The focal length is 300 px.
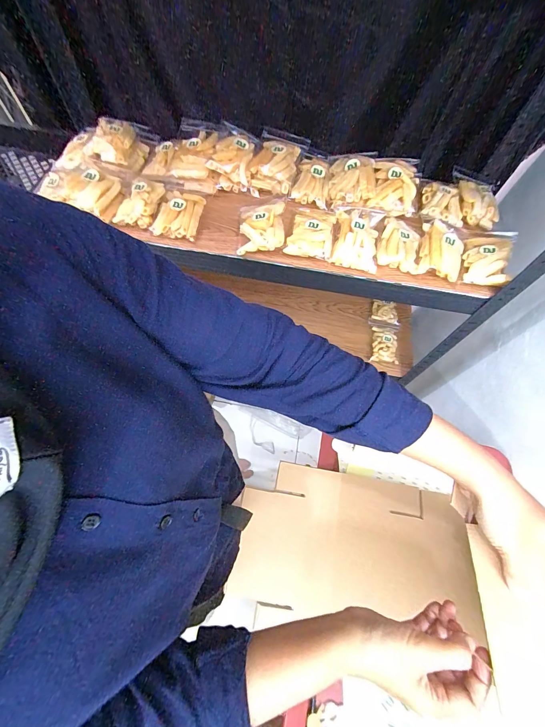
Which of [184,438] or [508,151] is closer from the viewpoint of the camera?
[184,438]

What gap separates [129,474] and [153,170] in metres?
0.652

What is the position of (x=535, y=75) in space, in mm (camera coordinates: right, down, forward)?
(402, -441, 460)

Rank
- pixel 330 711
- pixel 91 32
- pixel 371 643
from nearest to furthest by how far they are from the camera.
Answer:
pixel 371 643 → pixel 330 711 → pixel 91 32

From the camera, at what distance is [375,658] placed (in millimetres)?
229

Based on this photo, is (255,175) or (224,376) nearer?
(224,376)

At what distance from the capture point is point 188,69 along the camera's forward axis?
1.794ft

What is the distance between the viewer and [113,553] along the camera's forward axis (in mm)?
189

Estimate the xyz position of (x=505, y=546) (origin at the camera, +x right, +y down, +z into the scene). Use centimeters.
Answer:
(18.3, 14.4, 23.7)

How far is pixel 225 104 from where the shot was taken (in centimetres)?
60.0

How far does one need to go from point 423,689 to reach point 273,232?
58.1cm

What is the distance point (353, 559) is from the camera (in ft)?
1.607

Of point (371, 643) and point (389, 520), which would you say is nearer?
point (371, 643)

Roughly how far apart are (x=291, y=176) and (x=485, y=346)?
0.611 metres

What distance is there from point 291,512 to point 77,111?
0.940m

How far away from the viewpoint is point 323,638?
0.792 ft

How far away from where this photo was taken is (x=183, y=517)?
24.8 cm

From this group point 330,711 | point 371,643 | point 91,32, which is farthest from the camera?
point 91,32

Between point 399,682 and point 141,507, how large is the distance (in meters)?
0.236

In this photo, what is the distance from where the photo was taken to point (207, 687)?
222 mm

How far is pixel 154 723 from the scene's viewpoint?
211 millimetres

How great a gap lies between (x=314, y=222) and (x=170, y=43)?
1.283 feet

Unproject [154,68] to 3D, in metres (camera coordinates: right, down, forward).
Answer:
(-0.224, -0.561, 0.573)
